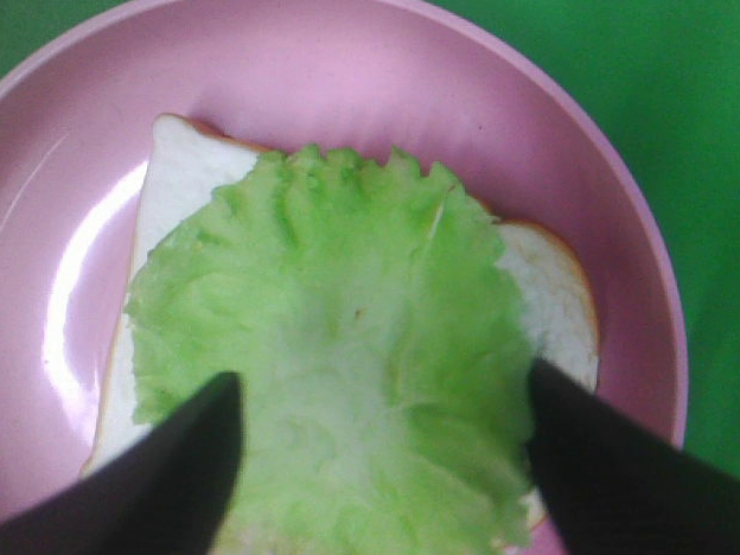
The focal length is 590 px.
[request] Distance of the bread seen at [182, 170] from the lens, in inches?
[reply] 6.1 inches
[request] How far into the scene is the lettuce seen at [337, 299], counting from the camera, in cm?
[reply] 15.2 centimeters
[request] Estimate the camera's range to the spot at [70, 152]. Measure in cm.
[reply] 16.2 centimeters
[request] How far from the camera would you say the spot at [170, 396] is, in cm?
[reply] 15.5 centimeters
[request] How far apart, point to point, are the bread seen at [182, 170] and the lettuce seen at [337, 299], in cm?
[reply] 5.3 centimeters
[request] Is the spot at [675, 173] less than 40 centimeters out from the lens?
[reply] yes
